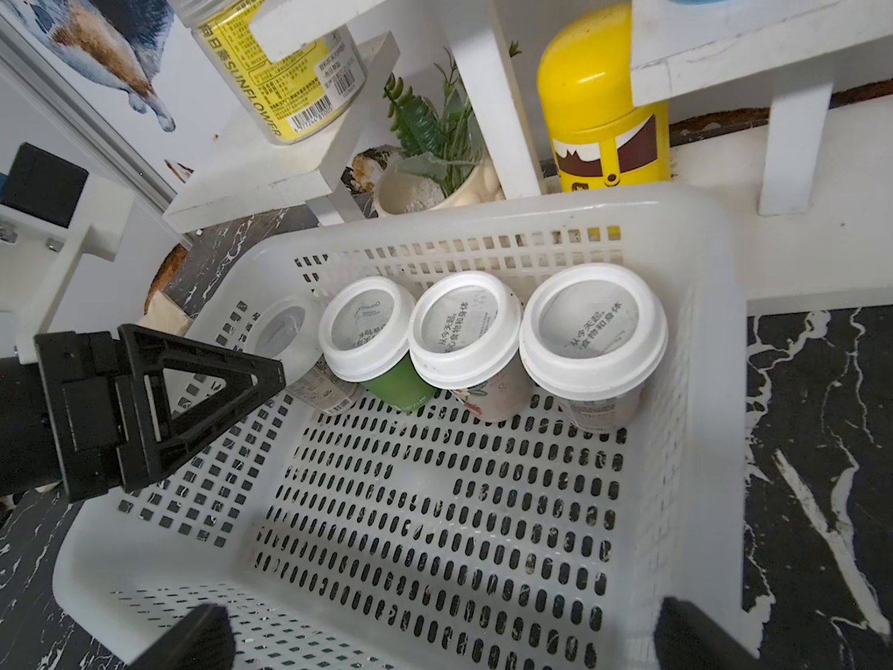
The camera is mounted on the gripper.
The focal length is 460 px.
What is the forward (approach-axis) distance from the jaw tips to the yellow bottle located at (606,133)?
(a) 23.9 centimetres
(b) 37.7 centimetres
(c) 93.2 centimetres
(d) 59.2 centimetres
a
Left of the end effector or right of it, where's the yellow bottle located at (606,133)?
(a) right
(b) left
a
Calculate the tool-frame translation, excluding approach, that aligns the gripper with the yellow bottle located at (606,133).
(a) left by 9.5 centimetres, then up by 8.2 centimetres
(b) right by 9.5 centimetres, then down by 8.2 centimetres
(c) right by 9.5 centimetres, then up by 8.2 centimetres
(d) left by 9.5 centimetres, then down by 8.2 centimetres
c
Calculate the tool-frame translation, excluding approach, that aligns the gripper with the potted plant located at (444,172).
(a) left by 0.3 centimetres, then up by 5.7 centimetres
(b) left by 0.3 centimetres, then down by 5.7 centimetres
a
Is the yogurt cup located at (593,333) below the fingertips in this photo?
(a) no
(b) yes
a
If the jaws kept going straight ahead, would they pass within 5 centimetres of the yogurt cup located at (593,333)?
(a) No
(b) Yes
a
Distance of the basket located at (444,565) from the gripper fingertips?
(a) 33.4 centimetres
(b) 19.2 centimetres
b
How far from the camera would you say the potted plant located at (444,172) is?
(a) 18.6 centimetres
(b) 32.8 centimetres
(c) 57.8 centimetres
b
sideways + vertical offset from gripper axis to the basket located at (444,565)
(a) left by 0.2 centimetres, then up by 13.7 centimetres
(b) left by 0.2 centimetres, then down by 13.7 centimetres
b
